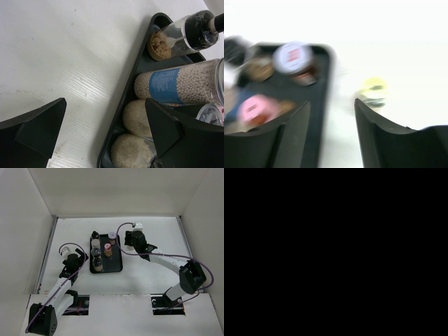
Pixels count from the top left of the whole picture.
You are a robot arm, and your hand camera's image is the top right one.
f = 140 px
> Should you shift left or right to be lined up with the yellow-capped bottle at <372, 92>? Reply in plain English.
The yellow-capped bottle at <372, 92> lies to the gripper's right.
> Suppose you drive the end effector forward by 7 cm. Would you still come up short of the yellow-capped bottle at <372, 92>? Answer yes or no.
no
